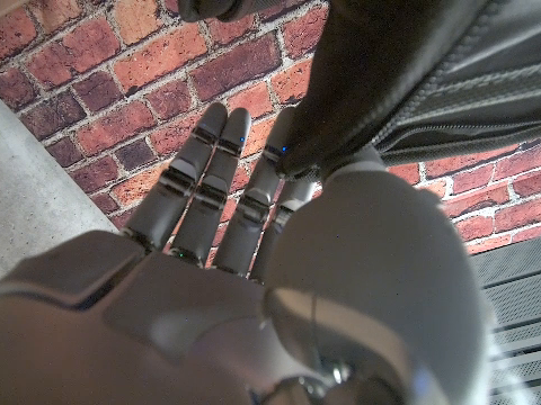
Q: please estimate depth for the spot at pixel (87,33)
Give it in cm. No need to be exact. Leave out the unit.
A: 45
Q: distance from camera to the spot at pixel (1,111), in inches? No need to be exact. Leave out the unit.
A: 21
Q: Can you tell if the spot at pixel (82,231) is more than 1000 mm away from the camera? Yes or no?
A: no
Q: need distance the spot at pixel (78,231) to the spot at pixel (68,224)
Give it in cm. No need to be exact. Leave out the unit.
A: 3
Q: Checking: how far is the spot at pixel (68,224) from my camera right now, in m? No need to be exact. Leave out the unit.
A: 0.64
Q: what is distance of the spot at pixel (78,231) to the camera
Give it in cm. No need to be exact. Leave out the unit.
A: 66
